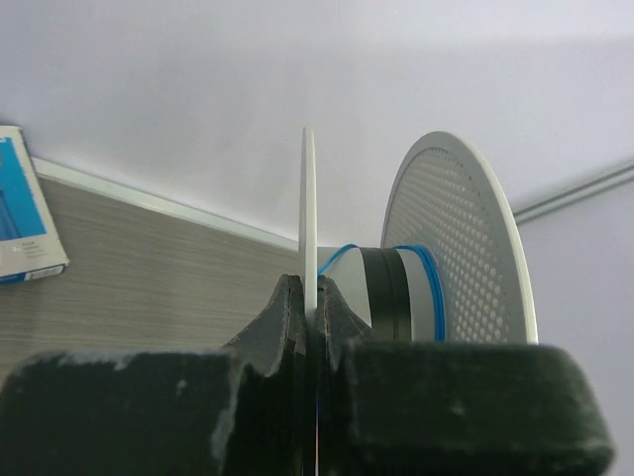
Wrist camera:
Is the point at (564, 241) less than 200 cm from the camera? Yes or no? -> yes
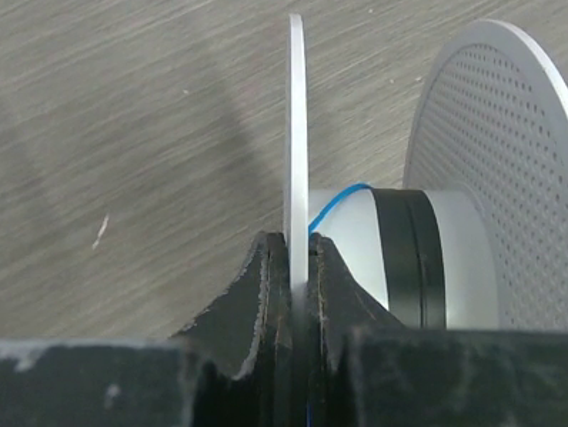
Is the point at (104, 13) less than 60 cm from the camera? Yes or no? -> yes
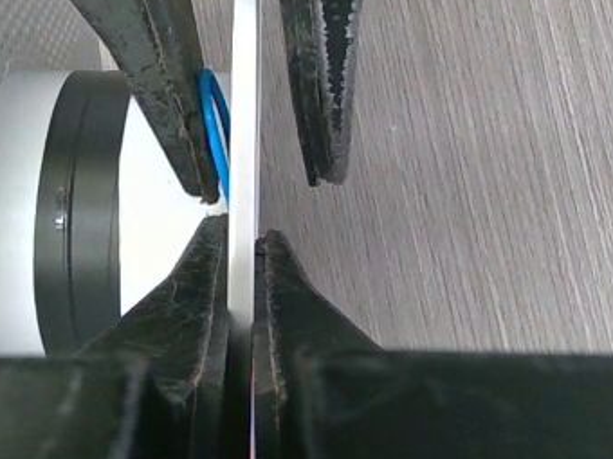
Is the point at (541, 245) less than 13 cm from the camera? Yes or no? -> no
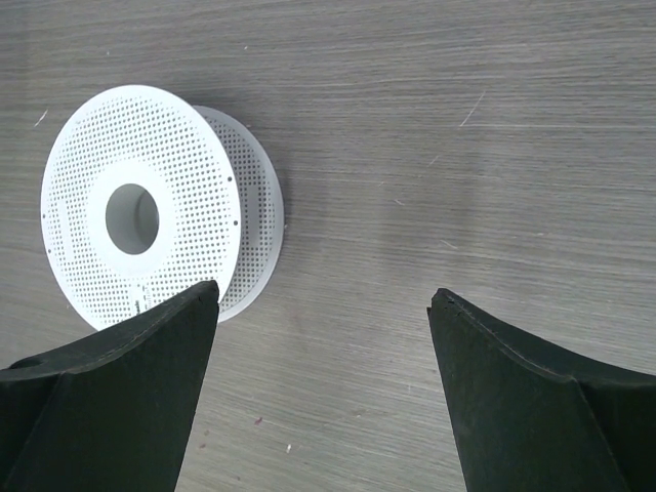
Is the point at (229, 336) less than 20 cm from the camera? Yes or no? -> no
